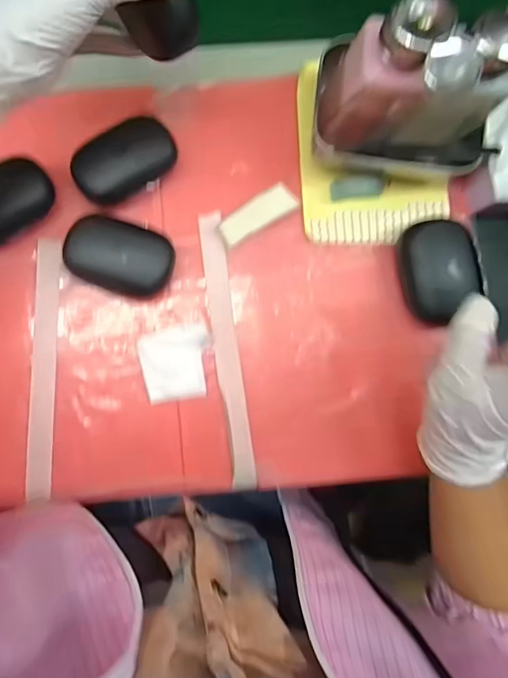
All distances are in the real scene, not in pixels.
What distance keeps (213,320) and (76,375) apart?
0.392 ft

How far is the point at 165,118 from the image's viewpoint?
36.6cm

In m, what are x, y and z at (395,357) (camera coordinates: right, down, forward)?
(0.108, 0.011, 0.387)

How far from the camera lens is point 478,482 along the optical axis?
33.1cm

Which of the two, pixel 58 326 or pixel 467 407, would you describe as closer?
pixel 467 407

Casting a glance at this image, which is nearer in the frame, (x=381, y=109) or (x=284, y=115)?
(x=381, y=109)

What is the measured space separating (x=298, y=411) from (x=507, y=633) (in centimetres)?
18.5

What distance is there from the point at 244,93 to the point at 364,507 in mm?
470

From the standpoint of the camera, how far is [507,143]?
396 millimetres

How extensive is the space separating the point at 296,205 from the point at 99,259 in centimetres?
17.1

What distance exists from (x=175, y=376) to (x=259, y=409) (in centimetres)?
7.3

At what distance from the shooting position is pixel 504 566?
0.349m

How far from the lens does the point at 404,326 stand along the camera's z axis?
15.40 inches

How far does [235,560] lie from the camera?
29.3 cm

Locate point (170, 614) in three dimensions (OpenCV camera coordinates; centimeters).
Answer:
(-4.2, 12.7, 22.7)

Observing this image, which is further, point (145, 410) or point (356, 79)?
point (145, 410)

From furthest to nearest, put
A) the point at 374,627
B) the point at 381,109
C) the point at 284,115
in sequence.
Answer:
the point at 284,115 > the point at 381,109 > the point at 374,627

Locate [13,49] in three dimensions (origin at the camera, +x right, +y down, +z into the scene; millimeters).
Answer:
(-130, -158, 213)

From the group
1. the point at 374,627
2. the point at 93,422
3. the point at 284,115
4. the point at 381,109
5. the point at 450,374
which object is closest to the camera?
the point at 374,627

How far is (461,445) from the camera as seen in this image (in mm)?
317

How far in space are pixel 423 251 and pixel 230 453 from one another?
22.0 centimetres

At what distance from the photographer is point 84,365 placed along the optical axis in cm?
35.6

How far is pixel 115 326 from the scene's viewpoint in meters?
0.362
